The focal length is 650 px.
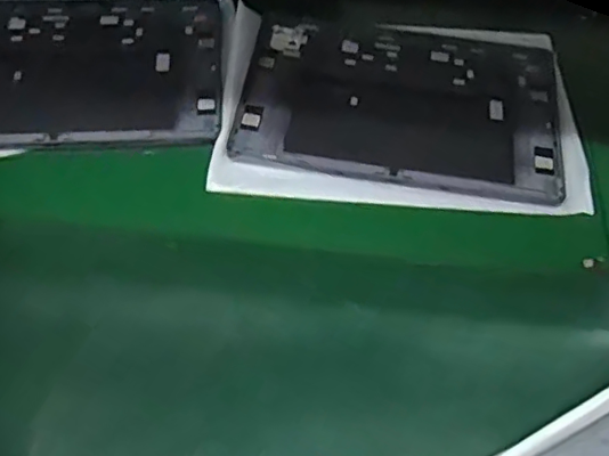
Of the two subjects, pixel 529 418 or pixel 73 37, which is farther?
pixel 73 37

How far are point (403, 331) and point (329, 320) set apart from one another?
49mm

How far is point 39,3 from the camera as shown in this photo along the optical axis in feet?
1.91

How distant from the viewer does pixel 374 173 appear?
1.626ft

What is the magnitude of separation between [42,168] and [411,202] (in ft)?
0.89

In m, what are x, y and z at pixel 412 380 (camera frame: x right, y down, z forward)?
(0.067, 0.095, 0.408)

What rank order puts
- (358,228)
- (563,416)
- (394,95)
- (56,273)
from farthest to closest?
(394,95), (358,228), (56,273), (563,416)

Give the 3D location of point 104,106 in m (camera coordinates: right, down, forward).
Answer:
(-0.159, -0.096, 0.518)

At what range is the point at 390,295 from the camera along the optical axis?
44.2cm

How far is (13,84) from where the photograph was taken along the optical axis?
0.53 m

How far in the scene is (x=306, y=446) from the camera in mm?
384

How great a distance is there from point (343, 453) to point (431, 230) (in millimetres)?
170

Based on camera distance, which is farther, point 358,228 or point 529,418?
point 358,228

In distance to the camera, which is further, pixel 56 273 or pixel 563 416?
pixel 56 273

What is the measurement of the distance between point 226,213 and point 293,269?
0.06 m

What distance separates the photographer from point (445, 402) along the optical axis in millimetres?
397

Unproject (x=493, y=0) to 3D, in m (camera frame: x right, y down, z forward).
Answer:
(0.176, -0.212, 0.608)

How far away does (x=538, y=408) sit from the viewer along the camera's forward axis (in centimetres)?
38.4

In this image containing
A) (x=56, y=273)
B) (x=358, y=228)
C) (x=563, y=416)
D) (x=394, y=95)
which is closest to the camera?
(x=563, y=416)

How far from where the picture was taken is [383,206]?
0.48m

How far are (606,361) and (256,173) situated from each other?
26.7 centimetres

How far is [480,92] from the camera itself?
54.8 centimetres

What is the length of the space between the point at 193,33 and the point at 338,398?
13.54 inches
